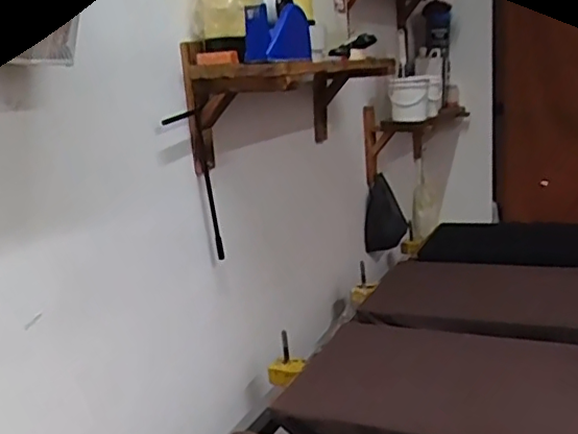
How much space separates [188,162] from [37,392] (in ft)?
1.56

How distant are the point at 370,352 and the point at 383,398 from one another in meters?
0.12

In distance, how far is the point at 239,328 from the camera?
1415 mm

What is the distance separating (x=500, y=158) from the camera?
2240mm

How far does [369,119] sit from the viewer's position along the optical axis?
1893mm

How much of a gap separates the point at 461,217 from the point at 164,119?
1618mm

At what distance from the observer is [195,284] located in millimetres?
1219

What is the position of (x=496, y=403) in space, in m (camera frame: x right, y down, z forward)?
(0.467, 0.420, 1.376)

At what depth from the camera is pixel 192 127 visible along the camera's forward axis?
45.56 inches

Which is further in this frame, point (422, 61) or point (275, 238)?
point (422, 61)

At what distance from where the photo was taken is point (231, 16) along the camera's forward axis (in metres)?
1.09

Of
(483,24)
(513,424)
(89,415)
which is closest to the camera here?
(89,415)

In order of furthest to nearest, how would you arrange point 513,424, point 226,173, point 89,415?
point 226,173 > point 513,424 > point 89,415

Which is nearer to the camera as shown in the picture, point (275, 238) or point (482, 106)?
point (275, 238)

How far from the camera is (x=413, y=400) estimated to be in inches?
57.27

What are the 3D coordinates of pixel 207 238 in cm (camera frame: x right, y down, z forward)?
(-16.3, 4.3, 121.7)

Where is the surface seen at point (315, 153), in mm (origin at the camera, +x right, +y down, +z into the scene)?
(73, -174, 1687)

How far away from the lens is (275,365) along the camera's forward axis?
1.31 meters

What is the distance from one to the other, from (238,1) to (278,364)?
73.7 cm

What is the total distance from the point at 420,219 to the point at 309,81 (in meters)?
1.07

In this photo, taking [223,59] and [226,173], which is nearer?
[223,59]

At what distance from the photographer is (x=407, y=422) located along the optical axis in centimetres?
147.3

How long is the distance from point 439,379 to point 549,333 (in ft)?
0.88
